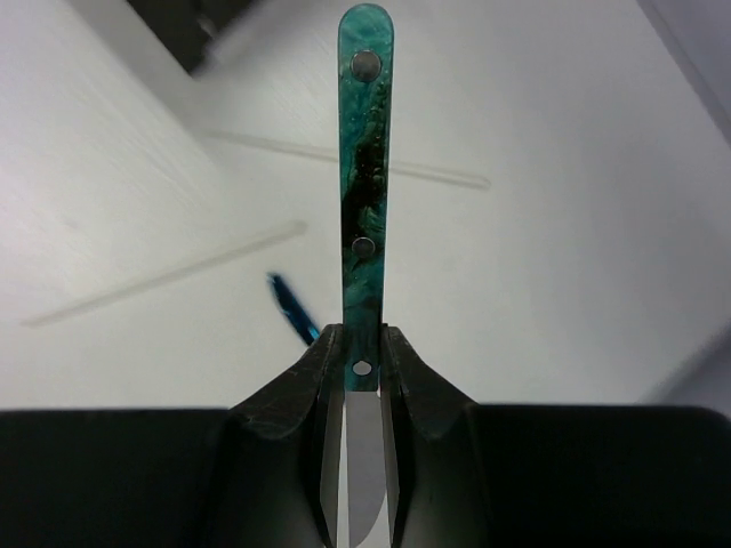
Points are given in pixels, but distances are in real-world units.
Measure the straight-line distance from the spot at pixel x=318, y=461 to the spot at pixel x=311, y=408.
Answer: 0.9 centimetres
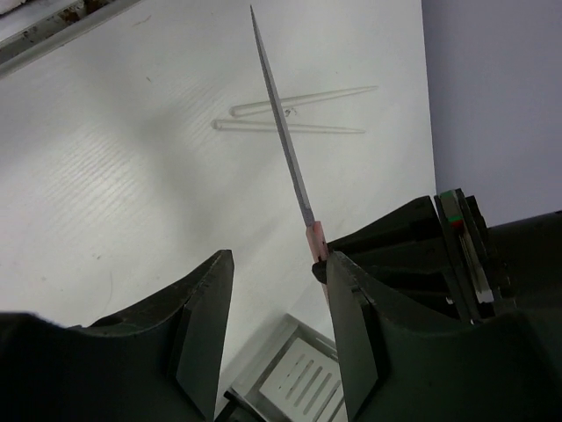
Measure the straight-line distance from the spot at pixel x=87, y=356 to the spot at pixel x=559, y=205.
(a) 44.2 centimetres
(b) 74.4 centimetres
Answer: b
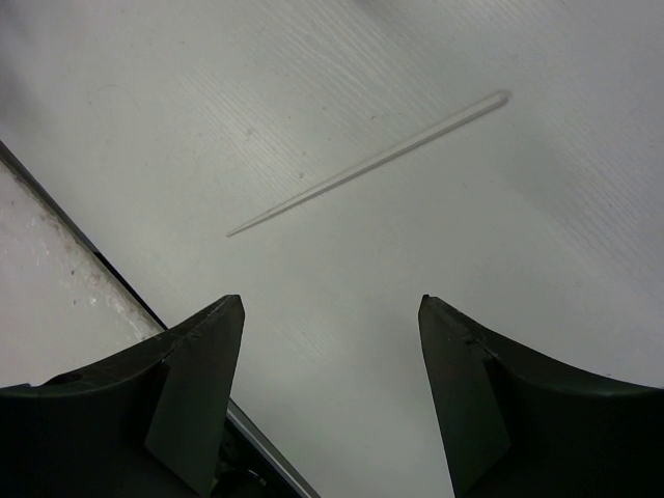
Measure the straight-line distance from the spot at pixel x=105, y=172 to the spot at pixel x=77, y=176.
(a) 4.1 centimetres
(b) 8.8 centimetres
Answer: a
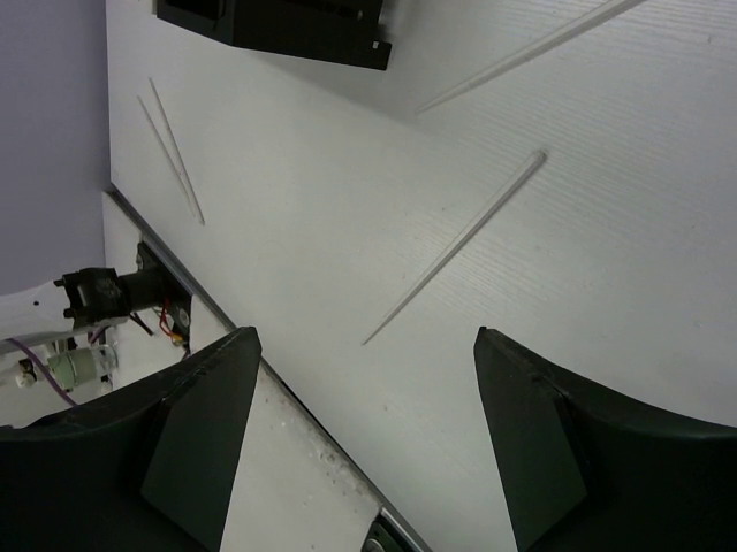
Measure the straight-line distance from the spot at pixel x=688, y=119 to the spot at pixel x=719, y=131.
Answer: 1.5 centimetres
